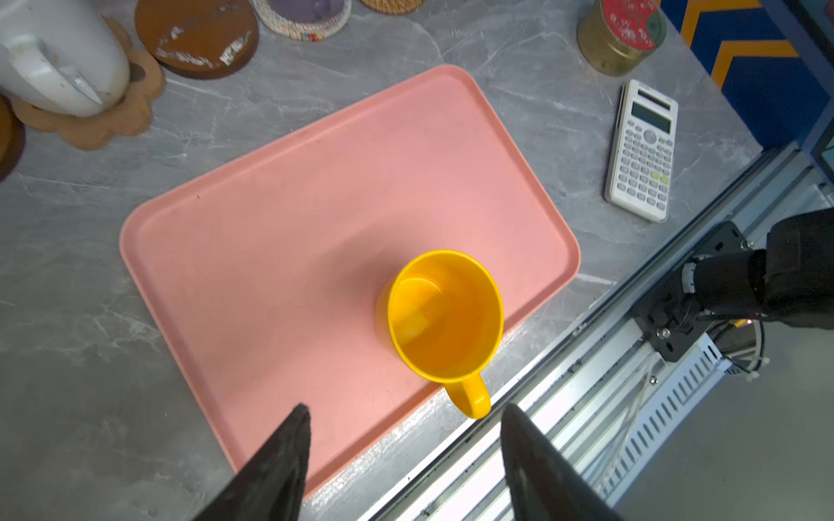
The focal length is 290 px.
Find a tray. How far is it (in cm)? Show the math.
Position in the image: (265, 254)
Endpoints: (182, 372), (538, 182)
Size in the image = sqrt((538 - 182)^2 + (372 - 182)^2) = 404 px
Physical size: about 38.4 cm
Distance = focal length * physical size / size in the image = 290 * 38.4 / 404 = 27.6 cm
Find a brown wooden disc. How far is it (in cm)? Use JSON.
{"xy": [198, 35], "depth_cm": 29.1}
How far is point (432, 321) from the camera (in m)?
0.283
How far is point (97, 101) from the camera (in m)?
0.246
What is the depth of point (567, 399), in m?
0.307
